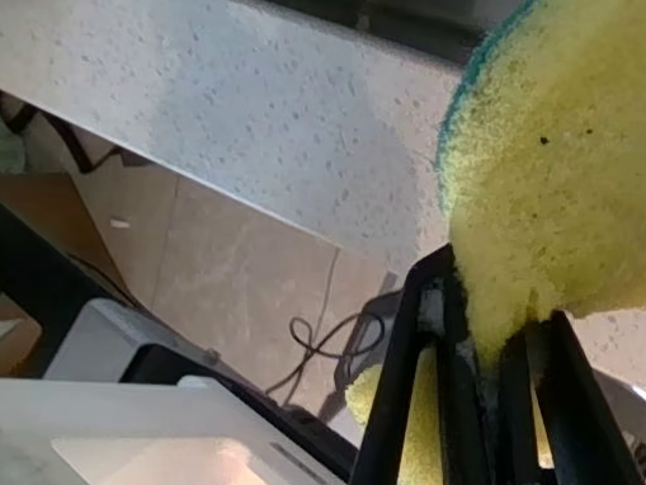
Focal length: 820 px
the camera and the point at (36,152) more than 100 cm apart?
Yes
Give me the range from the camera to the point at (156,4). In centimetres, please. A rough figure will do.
48
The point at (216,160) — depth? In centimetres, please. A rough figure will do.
46
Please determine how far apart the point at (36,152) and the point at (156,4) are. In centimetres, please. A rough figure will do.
154
